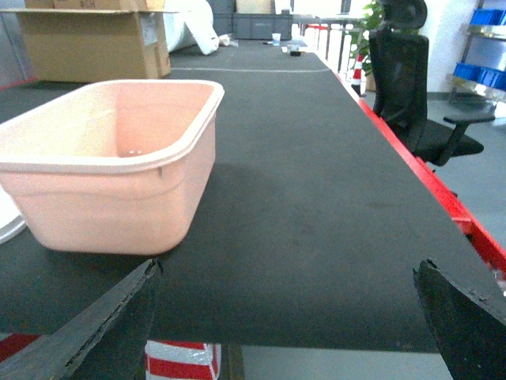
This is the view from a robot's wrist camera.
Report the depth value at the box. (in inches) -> 12.5
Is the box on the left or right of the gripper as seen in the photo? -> left
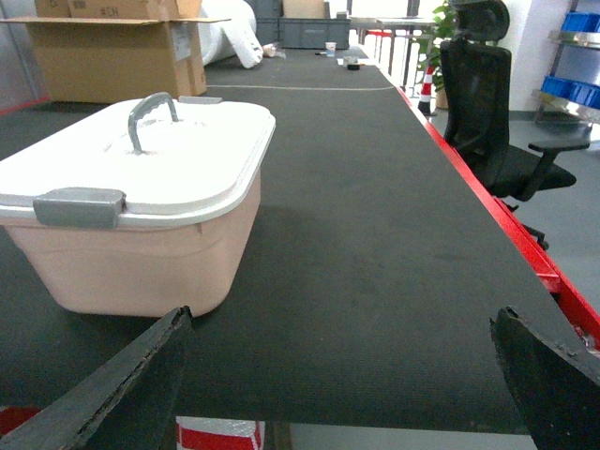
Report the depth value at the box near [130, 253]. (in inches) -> 13.1
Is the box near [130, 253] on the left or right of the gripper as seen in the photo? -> left
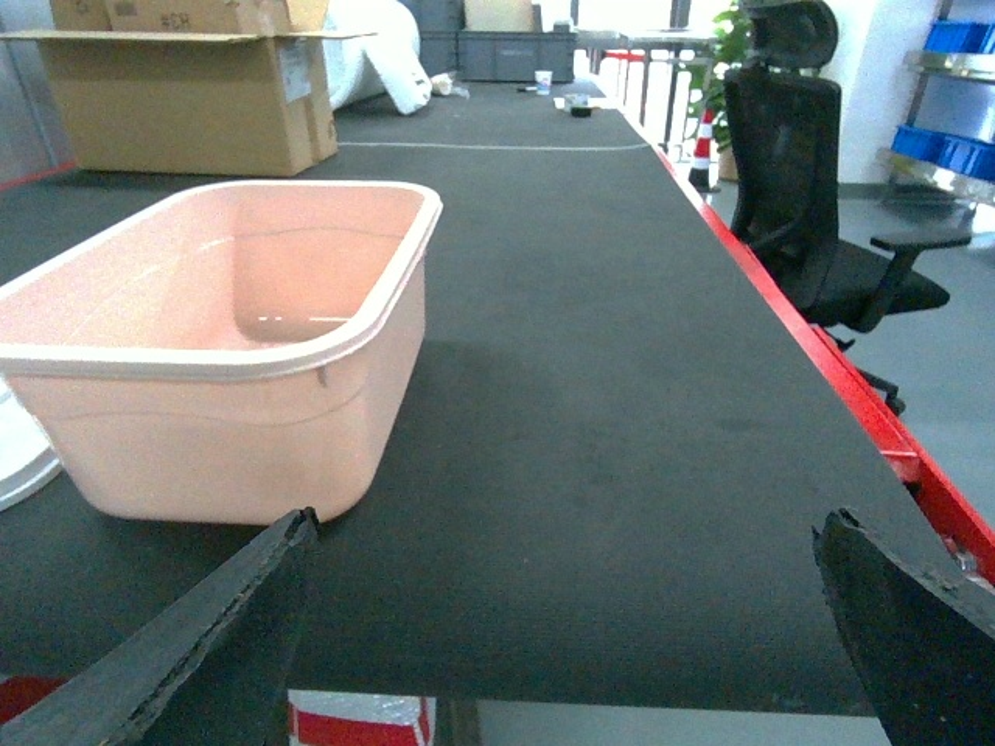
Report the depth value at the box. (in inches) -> 13.2
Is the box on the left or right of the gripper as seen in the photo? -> left
